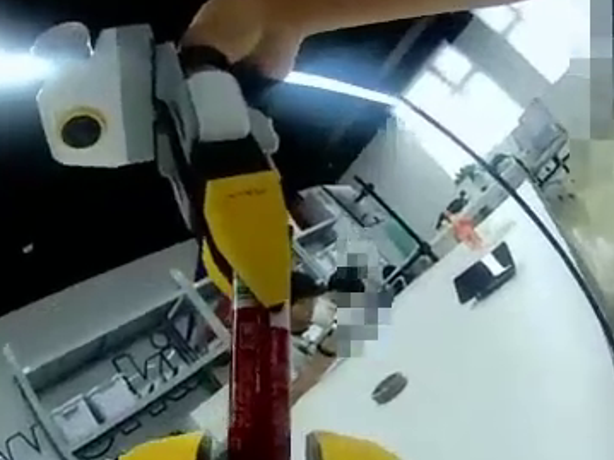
Please report the distance between the lens and point (336, 142). In metres, please. No need to be exact. Number only.
Answer:
5.2
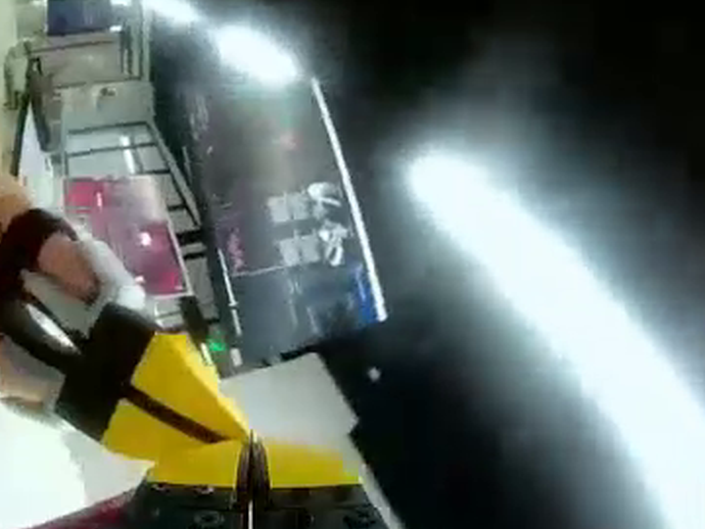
Please report the distance between the lens and point (42, 308). In metres, please. No need to be exact. Number only.
Answer:
0.1
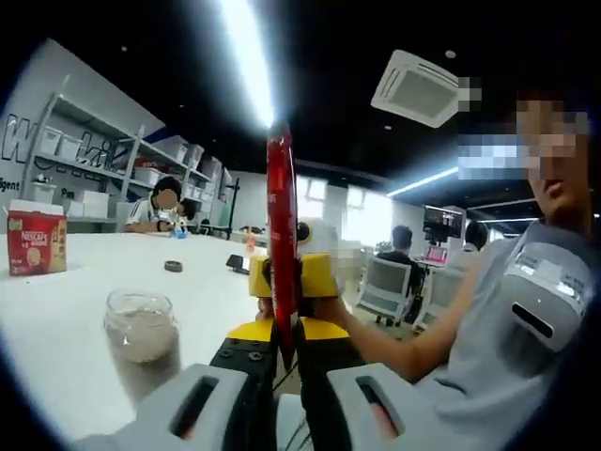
Please report the distance between the lens and point (458, 215). In metres, please. No need to be exact. Number only.
Answer:
2.2
